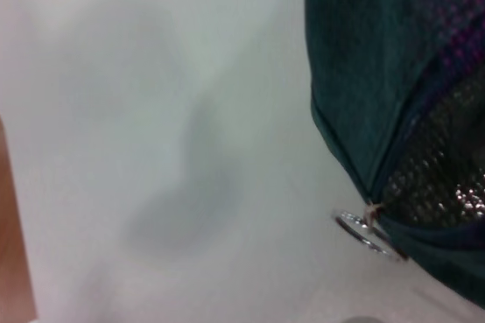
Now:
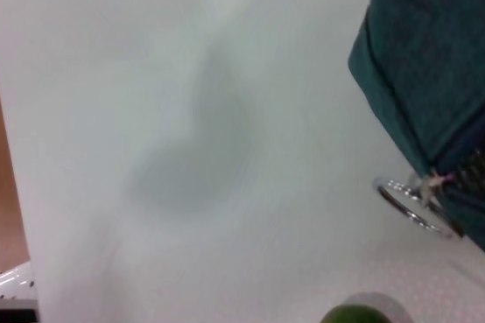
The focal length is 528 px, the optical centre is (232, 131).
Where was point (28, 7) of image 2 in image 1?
[37, 76]
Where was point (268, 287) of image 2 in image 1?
[256, 320]
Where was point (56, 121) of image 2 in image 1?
[62, 176]
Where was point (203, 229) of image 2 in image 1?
[196, 269]
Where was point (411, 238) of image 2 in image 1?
[380, 267]
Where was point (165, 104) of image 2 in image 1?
[159, 157]
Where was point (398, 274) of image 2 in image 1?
[371, 301]
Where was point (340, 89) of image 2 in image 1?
[312, 137]
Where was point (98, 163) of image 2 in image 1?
[100, 213]
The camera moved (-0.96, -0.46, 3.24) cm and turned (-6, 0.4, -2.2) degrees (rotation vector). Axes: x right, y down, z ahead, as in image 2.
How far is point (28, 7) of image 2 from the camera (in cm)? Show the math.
Same point in image 1: (37, 76)
Lens distortion: small
Corrected for the turn = (37, 76) rotated by (6, -0.4, 2.2) degrees = (33, 11)
Parallax in x = 33 - 28 = 5 px, too small to triangulate
Depth by eye: about 31.3 cm
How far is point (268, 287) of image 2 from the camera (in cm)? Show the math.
Same point in image 1: (256, 320)
Lens distortion: small
Corrected for the turn = (256, 320) rotated by (6, -0.4, 2.2) degrees = (246, 260)
Parallax in y = 260 - 287 = -27 px
Pixels from centre = 260 - 131 = 129 px
Depth = (focal length * move down - pixels from centre * move ahead) / parallax = (528 * (-0.46) - 129 * 3.24) / (-27) = (-242.88 - 417.96) / (-27) = -660.84 / (-27) = 24.5 cm
